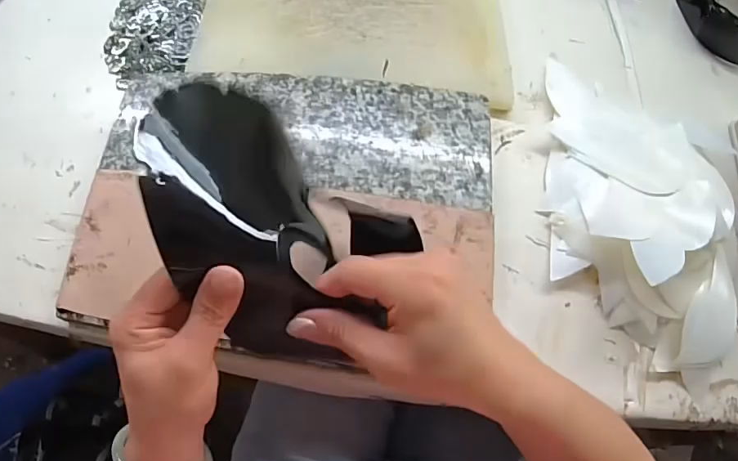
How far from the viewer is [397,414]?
1.664ft

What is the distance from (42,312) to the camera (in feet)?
1.368

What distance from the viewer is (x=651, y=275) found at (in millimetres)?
375

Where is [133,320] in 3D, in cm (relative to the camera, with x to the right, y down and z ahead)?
(-12.1, 4.6, 23.9)

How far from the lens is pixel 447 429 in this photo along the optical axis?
52.8 centimetres

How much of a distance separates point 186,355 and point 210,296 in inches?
1.35

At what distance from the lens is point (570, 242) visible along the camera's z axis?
1.476ft

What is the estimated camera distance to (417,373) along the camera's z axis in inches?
9.77

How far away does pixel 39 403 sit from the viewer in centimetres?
82.0

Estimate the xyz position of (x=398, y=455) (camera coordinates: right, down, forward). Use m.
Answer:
(0.041, 0.233, 0.500)

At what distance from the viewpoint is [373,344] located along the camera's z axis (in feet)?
0.850

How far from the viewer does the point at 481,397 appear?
0.250 m

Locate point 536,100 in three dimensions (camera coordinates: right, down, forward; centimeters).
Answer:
(18.9, -14.2, 52.3)

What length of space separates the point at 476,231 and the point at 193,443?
285mm
